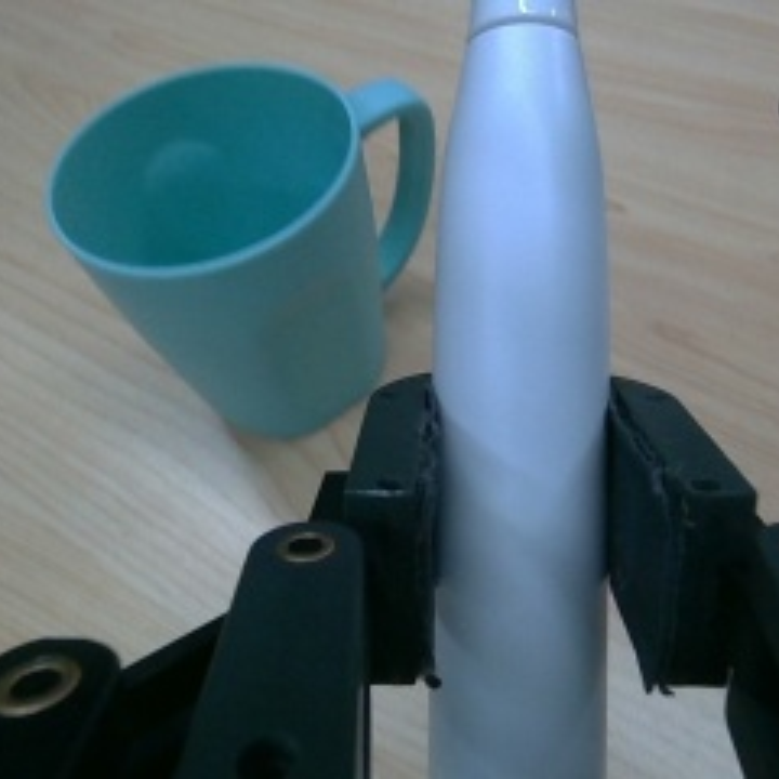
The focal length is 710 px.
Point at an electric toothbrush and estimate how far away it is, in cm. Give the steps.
Pixel: (517, 361)
Edges: (436, 388), (608, 390)
Size in the image = sqrt((608 - 436)^2 + (390 - 388)^2) = 172 px
Physical size ≈ 2.3 cm
Distance from the camera = focal length * physical size / size in the image = 710 * 2.3 / 172 = 9.5 cm
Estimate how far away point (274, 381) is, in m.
0.23
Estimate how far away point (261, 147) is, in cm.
23.6
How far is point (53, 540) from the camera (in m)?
0.24
